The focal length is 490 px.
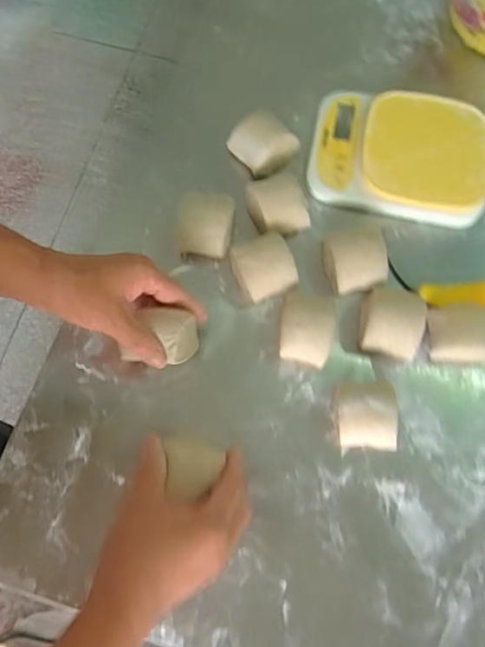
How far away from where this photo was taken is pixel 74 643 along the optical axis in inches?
11.91

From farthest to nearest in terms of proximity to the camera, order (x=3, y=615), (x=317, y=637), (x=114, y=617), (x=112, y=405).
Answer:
(x=3, y=615), (x=112, y=405), (x=317, y=637), (x=114, y=617)

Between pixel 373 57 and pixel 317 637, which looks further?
pixel 373 57

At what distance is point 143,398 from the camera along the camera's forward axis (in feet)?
1.617

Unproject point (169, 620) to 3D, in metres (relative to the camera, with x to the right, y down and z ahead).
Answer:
(-0.064, 0.260, 0.430)

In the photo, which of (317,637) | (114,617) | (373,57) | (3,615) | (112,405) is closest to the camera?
(114,617)

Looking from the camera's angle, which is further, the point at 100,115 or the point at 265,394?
the point at 100,115

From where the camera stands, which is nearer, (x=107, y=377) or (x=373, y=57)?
(x=107, y=377)

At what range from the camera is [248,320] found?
0.515 metres

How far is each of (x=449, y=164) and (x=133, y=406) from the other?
42.1 centimetres

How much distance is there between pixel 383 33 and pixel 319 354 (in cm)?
45.3

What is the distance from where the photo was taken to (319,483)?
465mm

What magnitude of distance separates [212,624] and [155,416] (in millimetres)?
191

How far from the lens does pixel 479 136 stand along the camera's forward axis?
1.755ft

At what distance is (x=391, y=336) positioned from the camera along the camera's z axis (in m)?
0.485

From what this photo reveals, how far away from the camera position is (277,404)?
1.616 feet

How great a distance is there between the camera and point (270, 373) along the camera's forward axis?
19.66 inches

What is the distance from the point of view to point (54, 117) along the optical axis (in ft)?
4.873

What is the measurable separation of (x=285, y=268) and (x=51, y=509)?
0.321 metres

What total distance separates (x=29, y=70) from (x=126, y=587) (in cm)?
161.9

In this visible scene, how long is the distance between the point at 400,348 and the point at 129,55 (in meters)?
1.464

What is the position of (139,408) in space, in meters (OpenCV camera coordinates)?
(-0.102, 0.085, 0.490)

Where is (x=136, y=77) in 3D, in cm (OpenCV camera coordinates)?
(-32.9, -76.4, 153.1)
